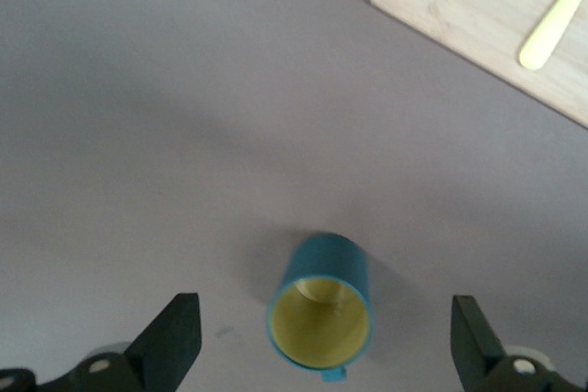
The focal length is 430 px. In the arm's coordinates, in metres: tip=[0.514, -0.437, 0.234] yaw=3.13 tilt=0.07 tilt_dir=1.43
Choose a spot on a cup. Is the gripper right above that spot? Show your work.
Cup: at (319, 314)
Going straight down, the gripper lands at: (344, 182)
Gap right in the picture ≈ -0.026 m
Gap up in the picture ≈ -0.125 m
Picture right, in the arm's axes = (cos(yaw), sin(yaw)) = (cos(3.13), sin(3.13)) = (-1.000, 0.012)
Picture up, in the arm's axes = (-sin(yaw), cos(yaw)) = (-0.012, -1.000)
Move = gap right × picture right + gap up × picture up = -0.026 × (-1.000, 0.012) + (-0.125) × (-0.012, -1.000) = (0.028, 0.125) m
New position = tip + move = (0.514, -0.437) + (0.028, 0.125) = (0.542, -0.312) m
Distance to move = √(0.028² + 0.125²) = 0.128 m
Lined up (within 0.02 m)? 0.128 ≥ 0.02, so no
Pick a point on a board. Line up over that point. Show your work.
Board: at (569, 32)
Going straight down, the gripper lands at: (344, 182)
Gap right in the picture ≈ 0.193 m
Gap up in the picture ≈ 0.132 m
Picture right, in the arm's axes = (cos(yaw), sin(yaw)) = (cos(3.13), sin(3.13)) = (-1.000, 0.012)
Picture up, in the arm's axes = (-sin(yaw), cos(yaw)) = (-0.012, -1.000)
Move = gap right × picture right + gap up × picture up = 0.193 × (-1.000, 0.012) + 0.132 × (-0.012, -1.000) = (-0.195, -0.130) m
New position = tip + move = (0.514, -0.437) + (-0.195, -0.130) = (0.319, -0.567) m
Distance to move = √((-0.195)² + (-0.130)²) = 0.234 m
Lined up already (within 0.02 m)? 0.234 ≥ 0.02, so no
